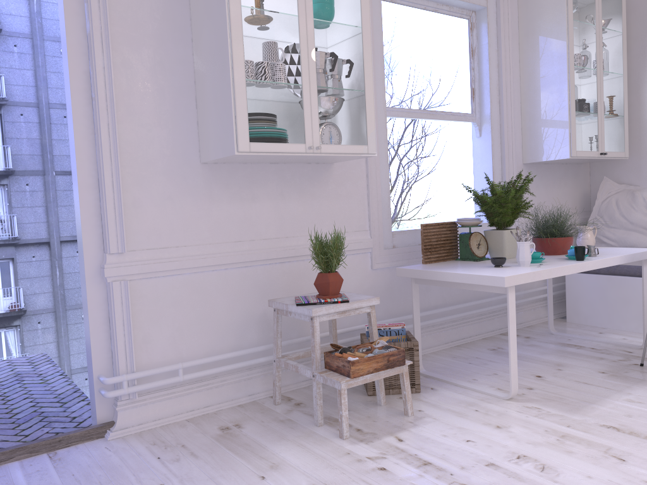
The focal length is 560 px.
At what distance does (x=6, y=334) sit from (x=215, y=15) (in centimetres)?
414

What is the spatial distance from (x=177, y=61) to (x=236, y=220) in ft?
2.71

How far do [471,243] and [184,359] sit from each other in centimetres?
174

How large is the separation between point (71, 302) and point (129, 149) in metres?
3.54

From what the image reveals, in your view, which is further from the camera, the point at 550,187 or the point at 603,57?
the point at 550,187

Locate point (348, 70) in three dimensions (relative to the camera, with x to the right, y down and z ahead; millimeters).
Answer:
(125, -864, 2811)

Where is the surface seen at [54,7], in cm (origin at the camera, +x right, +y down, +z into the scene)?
(-261, -227, 542)

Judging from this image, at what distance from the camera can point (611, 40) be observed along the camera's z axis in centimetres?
425

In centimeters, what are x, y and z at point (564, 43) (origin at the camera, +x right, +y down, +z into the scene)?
(169, -140, 394)

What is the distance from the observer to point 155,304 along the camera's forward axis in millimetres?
2672

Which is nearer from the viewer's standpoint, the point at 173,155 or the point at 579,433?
the point at 579,433

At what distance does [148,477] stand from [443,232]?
2.07 metres

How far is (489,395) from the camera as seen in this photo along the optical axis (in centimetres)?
280

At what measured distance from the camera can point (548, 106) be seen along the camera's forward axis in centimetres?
407

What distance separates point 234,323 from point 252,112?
109cm

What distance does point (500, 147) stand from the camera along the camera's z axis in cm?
419

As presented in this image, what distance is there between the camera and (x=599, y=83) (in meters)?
4.16

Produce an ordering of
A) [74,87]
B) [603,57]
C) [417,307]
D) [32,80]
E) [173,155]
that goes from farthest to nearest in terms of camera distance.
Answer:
[32,80]
[603,57]
[417,307]
[173,155]
[74,87]

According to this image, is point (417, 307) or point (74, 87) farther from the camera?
point (417, 307)

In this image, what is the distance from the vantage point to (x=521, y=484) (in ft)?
6.29

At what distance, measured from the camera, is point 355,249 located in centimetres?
334

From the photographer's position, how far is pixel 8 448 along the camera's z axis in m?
2.34

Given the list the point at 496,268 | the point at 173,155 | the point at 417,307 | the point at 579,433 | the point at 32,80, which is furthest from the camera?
the point at 32,80
